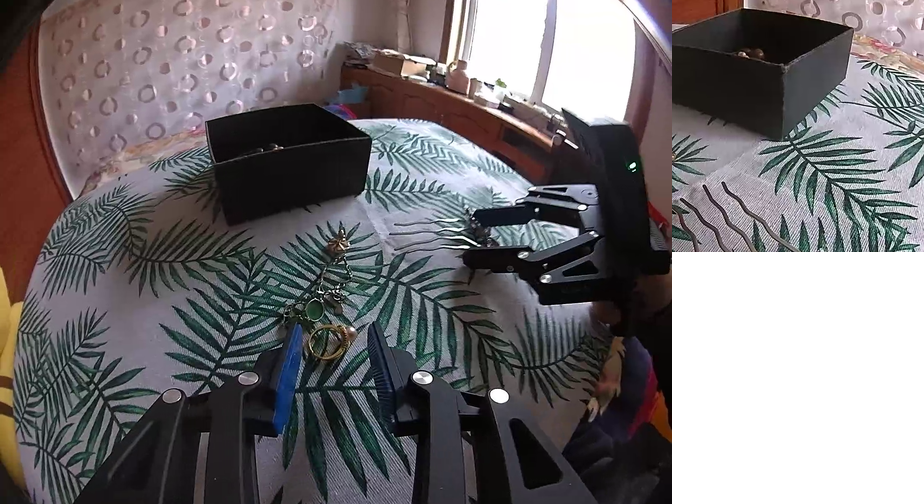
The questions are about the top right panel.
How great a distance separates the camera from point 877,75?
314mm

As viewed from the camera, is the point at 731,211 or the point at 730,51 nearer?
the point at 731,211

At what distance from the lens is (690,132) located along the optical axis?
7.88 inches

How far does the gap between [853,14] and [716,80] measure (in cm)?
202.3

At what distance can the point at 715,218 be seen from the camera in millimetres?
141

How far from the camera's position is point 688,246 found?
125mm

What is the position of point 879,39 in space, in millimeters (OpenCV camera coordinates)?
(591, -655, 1998)

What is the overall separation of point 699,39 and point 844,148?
16.9cm

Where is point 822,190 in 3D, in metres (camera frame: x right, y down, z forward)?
(0.014, 0.037, 0.163)

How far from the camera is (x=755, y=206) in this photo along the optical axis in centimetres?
15.0

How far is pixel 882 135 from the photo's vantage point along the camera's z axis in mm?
217

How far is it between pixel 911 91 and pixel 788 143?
168 millimetres

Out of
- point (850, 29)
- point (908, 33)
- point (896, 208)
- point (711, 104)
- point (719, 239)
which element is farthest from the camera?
point (908, 33)

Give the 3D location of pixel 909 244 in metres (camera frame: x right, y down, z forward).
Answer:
(0.061, 0.060, 0.137)

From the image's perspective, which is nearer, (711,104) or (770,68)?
(770,68)

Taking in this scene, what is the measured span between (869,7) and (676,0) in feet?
4.376

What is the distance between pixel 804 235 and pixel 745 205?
0.036m

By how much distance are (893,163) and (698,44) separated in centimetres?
20.0

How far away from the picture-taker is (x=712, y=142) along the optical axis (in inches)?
7.57

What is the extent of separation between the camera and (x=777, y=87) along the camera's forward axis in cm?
17.3

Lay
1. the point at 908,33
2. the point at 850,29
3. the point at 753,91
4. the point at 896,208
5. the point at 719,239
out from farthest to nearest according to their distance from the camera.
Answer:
the point at 908,33 > the point at 850,29 > the point at 753,91 > the point at 896,208 > the point at 719,239

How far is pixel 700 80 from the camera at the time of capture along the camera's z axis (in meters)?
0.201

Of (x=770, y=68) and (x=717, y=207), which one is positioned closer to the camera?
(x=717, y=207)
